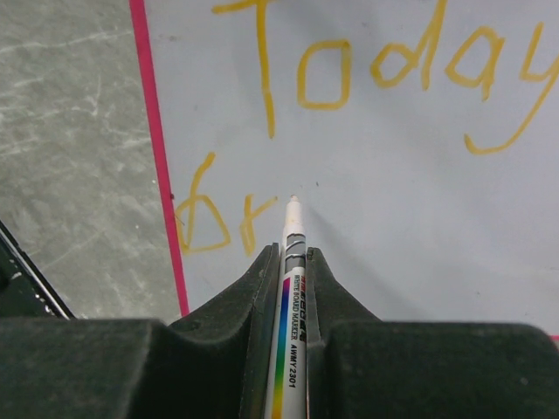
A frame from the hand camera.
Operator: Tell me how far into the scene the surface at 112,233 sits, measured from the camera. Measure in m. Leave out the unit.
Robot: 0.339
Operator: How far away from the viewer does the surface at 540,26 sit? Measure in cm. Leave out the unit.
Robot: 15.8
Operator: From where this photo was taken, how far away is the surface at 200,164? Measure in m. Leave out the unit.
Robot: 0.202
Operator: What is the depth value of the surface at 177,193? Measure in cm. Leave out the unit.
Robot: 21.3
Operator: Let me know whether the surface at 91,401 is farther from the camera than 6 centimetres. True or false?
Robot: false
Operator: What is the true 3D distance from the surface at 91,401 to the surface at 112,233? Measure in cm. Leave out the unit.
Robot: 33.5
